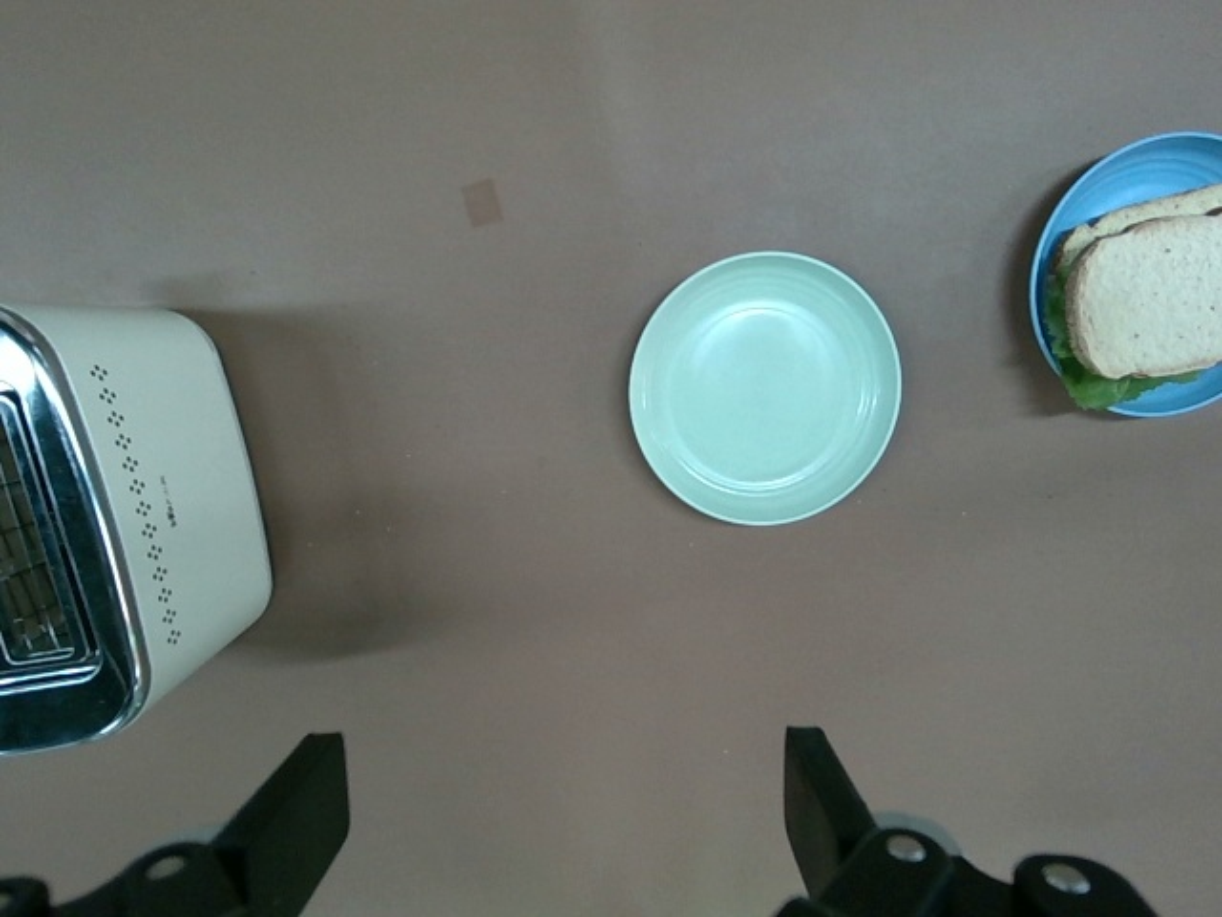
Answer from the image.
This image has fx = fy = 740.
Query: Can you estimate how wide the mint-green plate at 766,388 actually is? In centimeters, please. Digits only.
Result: 20.1
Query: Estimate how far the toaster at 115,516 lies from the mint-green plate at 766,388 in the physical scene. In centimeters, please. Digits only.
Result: 42.3
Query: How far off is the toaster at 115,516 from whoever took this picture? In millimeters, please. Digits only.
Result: 399
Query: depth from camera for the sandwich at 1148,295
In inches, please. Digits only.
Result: 19.2
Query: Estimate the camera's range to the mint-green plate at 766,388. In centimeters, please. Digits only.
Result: 55.3
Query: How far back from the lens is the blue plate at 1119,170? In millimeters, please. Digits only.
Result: 527
